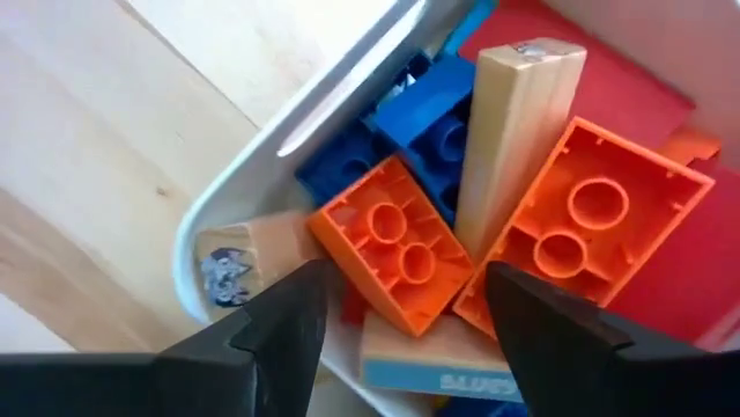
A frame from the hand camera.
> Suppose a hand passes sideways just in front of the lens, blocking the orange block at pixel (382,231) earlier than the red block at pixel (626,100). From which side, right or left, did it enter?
left
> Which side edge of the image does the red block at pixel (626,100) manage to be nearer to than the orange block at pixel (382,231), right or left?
right
